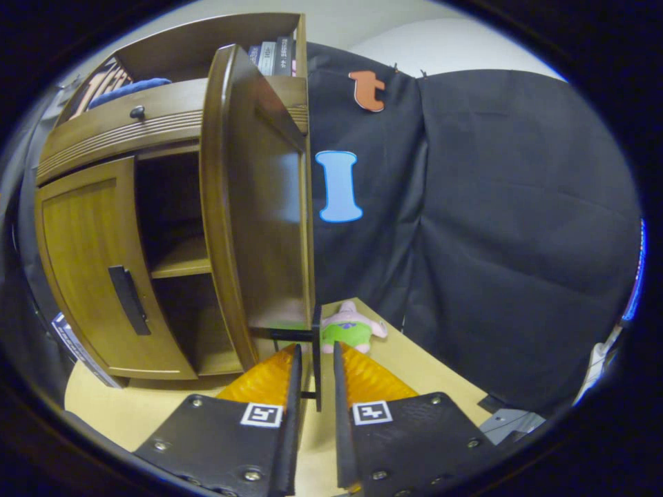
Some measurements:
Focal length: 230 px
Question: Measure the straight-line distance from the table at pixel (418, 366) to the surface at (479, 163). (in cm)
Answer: 84.3

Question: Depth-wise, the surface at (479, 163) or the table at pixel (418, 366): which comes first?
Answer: table at pixel (418, 366)

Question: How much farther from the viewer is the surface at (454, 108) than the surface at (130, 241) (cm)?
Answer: 49.2

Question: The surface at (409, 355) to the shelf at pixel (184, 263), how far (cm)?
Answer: 58.7

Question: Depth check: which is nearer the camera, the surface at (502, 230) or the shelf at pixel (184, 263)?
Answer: shelf at pixel (184, 263)

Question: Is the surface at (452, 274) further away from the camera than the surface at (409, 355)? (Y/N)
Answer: Y

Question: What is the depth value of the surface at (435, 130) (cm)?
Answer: 84.2

